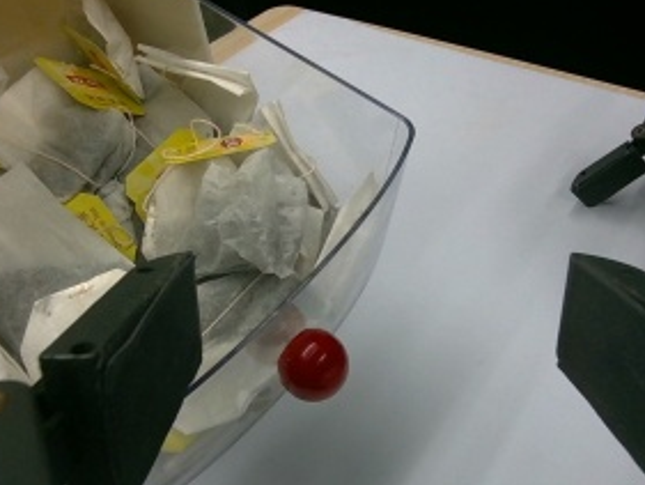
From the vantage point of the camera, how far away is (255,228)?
0.14 metres

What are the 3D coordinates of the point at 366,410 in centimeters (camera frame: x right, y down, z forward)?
(2.1, 7.9, 23.5)

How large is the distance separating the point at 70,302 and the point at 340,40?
0.41 meters

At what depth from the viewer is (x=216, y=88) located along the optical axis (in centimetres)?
16.0

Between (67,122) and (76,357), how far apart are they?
0.12 m

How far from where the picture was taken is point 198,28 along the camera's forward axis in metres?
0.17

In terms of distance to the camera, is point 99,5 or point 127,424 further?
point 99,5

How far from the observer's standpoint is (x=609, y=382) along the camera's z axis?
80mm

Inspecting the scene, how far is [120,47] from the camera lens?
17.6cm

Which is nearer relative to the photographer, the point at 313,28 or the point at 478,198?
the point at 478,198

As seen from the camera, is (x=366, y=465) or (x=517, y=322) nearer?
(x=366, y=465)

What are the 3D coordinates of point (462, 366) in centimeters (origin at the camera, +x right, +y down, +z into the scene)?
(7.0, 6.1, 24.3)

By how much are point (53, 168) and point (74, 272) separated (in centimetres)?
3.5

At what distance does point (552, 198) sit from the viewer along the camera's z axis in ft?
1.02

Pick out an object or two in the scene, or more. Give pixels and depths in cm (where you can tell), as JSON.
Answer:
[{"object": "small red ball", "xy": [313, 362]}, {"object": "tea bags", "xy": [63, 187], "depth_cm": 15.7}, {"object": "bin", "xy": [361, 201]}, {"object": "bare table", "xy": [476, 235], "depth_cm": 29.9}]

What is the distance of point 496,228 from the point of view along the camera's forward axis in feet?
0.99

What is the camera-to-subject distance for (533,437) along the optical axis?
8.52 inches

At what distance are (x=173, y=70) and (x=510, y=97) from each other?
1.010 feet
